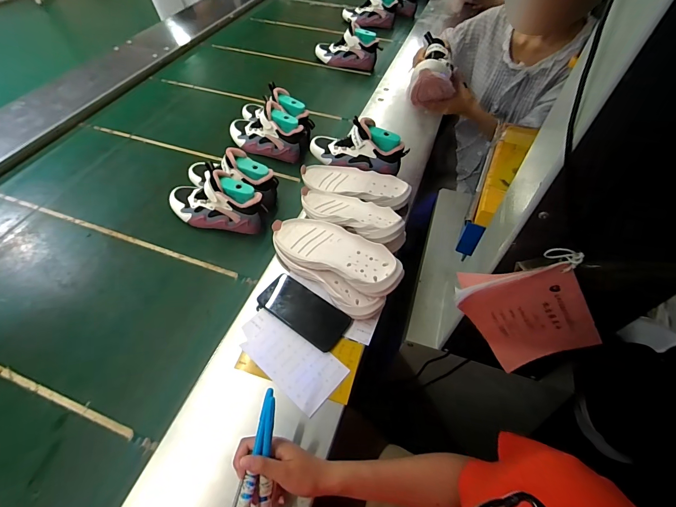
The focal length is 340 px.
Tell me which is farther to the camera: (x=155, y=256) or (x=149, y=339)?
(x=155, y=256)

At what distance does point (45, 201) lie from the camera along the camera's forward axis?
0.819m

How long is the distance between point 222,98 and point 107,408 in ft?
3.127

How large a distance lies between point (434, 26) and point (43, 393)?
1.602 m

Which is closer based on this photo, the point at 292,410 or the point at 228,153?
the point at 292,410

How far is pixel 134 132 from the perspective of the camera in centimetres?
99.8

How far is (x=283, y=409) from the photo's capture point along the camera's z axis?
510 millimetres

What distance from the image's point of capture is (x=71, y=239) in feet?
2.447

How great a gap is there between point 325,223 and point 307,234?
0.140 feet

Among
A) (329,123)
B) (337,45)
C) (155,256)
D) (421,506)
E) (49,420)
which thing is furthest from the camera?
(337,45)

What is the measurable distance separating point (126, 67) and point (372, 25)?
0.942 metres

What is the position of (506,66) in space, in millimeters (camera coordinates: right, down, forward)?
(432, -478, 859)

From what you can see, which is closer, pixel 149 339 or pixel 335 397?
pixel 335 397

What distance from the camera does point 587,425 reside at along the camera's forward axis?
2.122ft

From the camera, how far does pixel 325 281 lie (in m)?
0.621

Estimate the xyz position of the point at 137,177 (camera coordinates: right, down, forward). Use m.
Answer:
(-0.510, -0.194, 0.855)

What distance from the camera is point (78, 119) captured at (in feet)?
3.220

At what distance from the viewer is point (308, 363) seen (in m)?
0.552

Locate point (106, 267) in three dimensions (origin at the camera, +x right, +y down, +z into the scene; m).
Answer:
(-0.479, 0.030, 0.694)

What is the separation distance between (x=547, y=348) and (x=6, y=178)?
122.4 centimetres

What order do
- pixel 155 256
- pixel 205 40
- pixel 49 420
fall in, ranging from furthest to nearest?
pixel 205 40, pixel 155 256, pixel 49 420

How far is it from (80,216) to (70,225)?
0.107ft

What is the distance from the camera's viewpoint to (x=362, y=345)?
57.1cm
